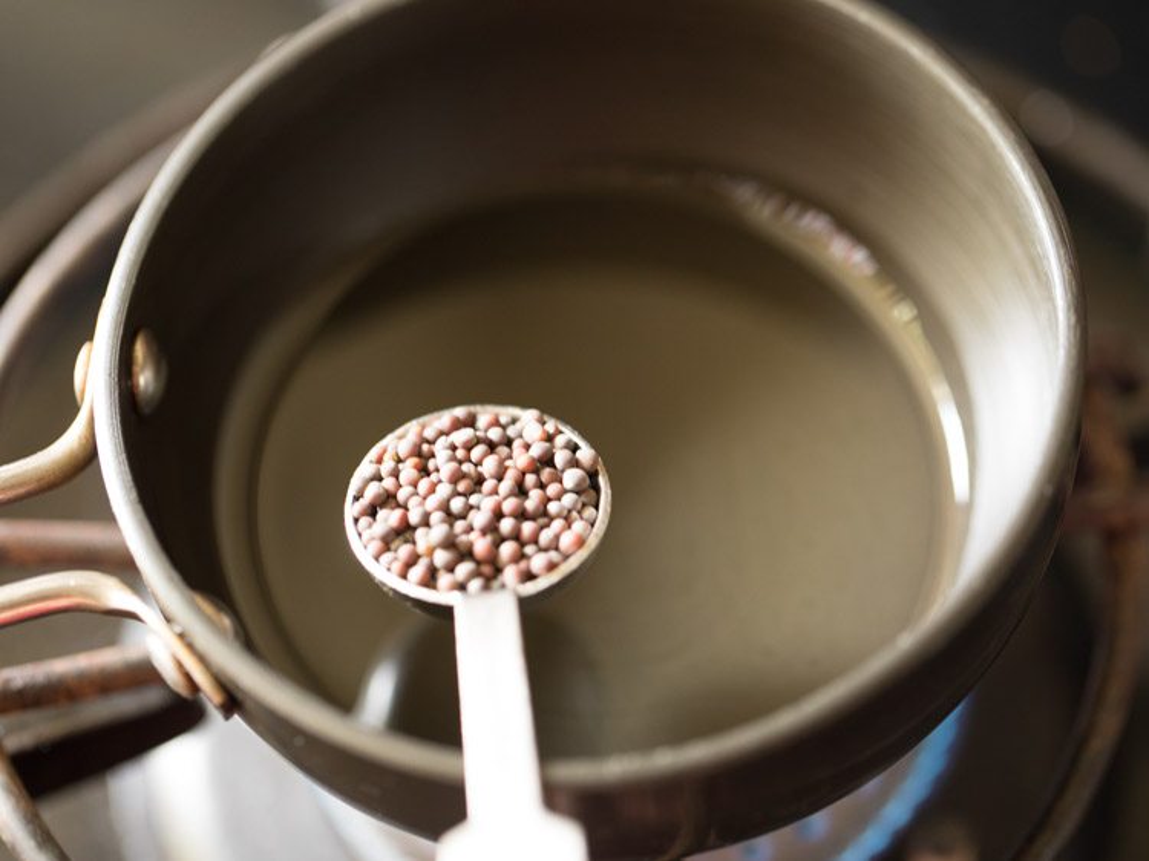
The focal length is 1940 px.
Query: Let me know the depth of the metal spoon bowl seen at column 451, row 598. [cm] Digits only.
Result: 17.0
Query: Let me know the depth of the spot at pixel column 872, row 284. [cm] Digits only.
Result: 21.0
Query: Let me know the depth of the spot at pixel column 291, row 455. [cm] Digits only.
Result: 20.1
Query: Let me know the depth of the spot at pixel column 680, row 146. [cm] Digits only.
Result: 21.2
Query: Let me know the depth of the spot at pixel column 760, row 183. [cm] Digits only.
Result: 21.2
Query: Distance, the spot at pixel column 872, row 284 to the metal spoon bowl seen at column 451, row 598? [cm] Digits only.
Result: 6.7
Query: need distance the spot at pixel column 760, row 183 to the spot at pixel column 291, row 455
[cm] Digits only.
Result: 5.9
